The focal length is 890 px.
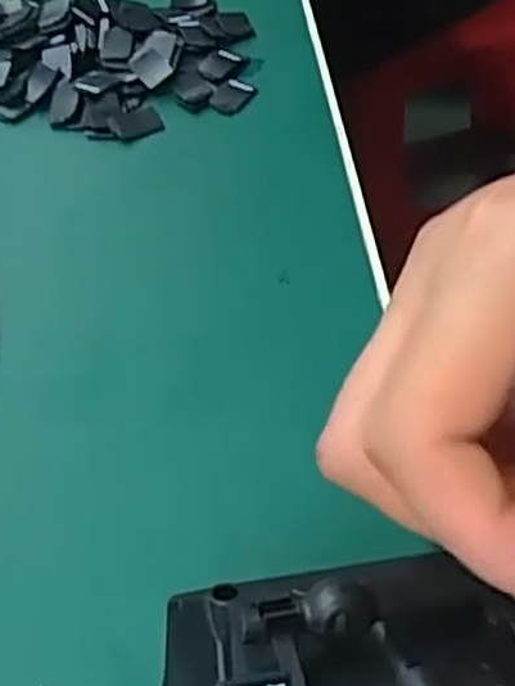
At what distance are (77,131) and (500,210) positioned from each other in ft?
0.613

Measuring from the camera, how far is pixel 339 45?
975 mm

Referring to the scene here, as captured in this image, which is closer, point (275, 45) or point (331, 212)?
point (331, 212)

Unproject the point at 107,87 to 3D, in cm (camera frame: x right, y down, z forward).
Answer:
(-5.0, -8.6, 29.9)

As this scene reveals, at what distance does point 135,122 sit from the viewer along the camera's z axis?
0.293 metres

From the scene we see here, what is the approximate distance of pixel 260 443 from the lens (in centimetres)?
20.9

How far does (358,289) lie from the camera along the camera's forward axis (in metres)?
0.239

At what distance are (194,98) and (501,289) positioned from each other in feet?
0.606

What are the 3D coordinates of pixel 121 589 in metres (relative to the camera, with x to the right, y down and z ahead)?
(-0.028, 0.051, 0.194)

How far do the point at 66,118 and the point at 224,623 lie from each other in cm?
18.8

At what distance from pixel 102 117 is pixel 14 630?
166mm

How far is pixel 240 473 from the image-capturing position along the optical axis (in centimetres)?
20.5

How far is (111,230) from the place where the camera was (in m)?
0.269

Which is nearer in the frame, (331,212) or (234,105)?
(331,212)

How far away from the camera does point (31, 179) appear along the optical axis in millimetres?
287

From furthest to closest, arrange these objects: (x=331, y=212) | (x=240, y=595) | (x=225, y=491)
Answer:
(x=331, y=212)
(x=225, y=491)
(x=240, y=595)

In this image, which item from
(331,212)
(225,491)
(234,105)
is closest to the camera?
(225,491)

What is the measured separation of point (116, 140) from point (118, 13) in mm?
63

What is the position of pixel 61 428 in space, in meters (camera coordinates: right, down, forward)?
(-0.048, 0.020, 0.225)

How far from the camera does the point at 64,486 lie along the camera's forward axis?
213mm

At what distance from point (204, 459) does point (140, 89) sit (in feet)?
0.488

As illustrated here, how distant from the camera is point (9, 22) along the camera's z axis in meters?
0.325

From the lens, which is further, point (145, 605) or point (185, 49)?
point (185, 49)
